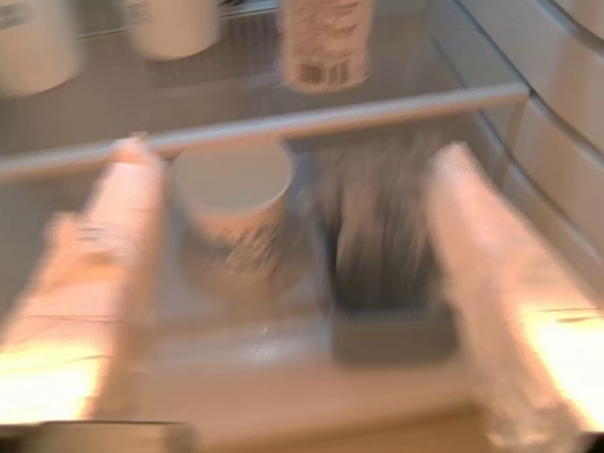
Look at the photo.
<question>Checking: how far is the spot at (401, 259) from my camera right now?
[A] 0.13 meters
[B] 0.27 meters</question>
<answer>B</answer>
<question>What's the depth of the spot at (12, 244) in this frame?
[A] 0.53 meters
[B] 0.30 meters</question>
<answer>B</answer>
<question>Determine the distance from the spot at (238, 374) to the spot at (401, 259).
[A] 0.27 meters
[B] 0.13 meters
[C] 0.54 meters</question>
<answer>B</answer>
<question>How far into the scene is the spot at (434, 449), counting from the camera?
[A] 0.35 meters
[B] 0.71 meters</question>
<answer>A</answer>
<question>Estimate how far from the lens the spot at (238, 374) is.
[A] 0.49 meters
[B] 0.32 meters</question>
<answer>B</answer>
<question>How far back from the lens is the spot at (599, 20)?
[A] 0.20 meters
[B] 0.05 meters
[C] 0.43 meters
[D] 0.10 meters</question>
<answer>A</answer>
<question>Distance of the spot at (412, 277) from the lens?
[A] 0.27 meters
[B] 0.10 meters
[C] 0.16 meters
[D] 0.45 meters</question>
<answer>A</answer>
